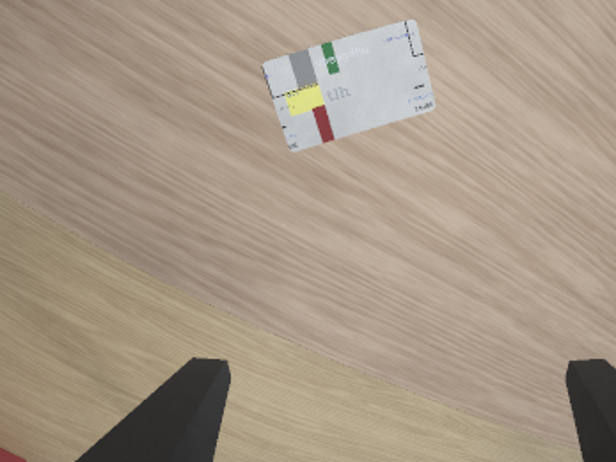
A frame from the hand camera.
In the actual world, the card at (350, 84) is how far from the point at (164, 52), in inches? Leave out the unit.
4.0
ok so the point at (528, 64) and the point at (300, 301), which one is further away from the camera in this shot
point at (300, 301)
How much further from the camera does the point at (130, 274) appear to be than the card at (350, 84), in inches? Leave out the unit.
35.2
So which is further, the point at (497, 427) or the point at (78, 322)?
point at (497, 427)
What distance is there between the point at (130, 274) and the point at (528, 64), in inches? Leave out the unit.
41.6
